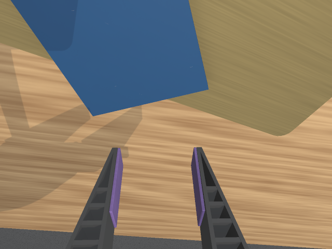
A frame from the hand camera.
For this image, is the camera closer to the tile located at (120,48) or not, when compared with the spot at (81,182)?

Yep.

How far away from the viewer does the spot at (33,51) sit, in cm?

16.3

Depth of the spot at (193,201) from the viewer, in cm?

30.8

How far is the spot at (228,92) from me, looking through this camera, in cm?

18.7

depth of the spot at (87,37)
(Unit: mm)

149

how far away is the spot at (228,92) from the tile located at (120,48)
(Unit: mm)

83

